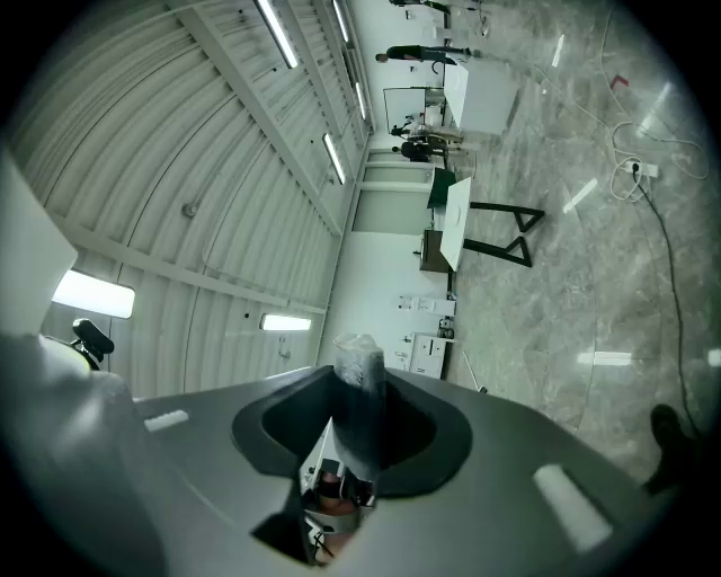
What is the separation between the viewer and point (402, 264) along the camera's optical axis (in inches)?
160.59

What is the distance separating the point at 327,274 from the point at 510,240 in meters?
3.71

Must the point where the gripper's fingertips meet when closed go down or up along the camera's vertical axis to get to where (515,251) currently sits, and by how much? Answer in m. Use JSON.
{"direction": "up", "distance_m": 0.396}

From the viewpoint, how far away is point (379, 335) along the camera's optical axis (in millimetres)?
3797

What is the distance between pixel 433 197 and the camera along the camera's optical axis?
3.83 metres

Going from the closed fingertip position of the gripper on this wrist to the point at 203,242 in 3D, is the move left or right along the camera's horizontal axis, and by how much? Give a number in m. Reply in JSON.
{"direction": "left", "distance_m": 1.516}

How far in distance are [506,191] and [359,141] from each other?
511.5 cm

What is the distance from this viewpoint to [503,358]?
4.570 feet

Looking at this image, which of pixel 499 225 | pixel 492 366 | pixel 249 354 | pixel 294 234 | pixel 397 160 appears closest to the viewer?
pixel 492 366

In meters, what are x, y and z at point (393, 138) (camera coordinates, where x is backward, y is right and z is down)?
(-4.950, 1.303, -5.284)

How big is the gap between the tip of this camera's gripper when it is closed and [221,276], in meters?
2.11

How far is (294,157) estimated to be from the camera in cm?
205.1

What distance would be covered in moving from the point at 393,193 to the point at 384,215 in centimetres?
92.1

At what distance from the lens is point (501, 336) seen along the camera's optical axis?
1.51 meters

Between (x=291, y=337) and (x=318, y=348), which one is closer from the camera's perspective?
(x=291, y=337)

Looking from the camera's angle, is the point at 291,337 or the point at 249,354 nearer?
the point at 249,354

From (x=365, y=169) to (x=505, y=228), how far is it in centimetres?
521.5

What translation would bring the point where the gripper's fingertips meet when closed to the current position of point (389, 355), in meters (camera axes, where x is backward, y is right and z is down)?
(-3.523, 0.718, 1.526)

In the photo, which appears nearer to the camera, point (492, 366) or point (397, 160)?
point (492, 366)

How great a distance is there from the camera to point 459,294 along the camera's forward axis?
3.19m

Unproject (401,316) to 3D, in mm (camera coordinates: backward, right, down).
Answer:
(-3793, 1007, 709)

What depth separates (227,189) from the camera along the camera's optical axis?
143.8 centimetres

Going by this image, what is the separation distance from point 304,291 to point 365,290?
1.47m

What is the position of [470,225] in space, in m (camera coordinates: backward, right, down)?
(-2.786, 2.127, -1.116)

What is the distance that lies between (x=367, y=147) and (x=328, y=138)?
3608mm

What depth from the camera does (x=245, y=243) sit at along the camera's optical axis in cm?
185.0

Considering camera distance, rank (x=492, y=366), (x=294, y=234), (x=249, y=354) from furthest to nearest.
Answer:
(x=294, y=234) → (x=249, y=354) → (x=492, y=366)
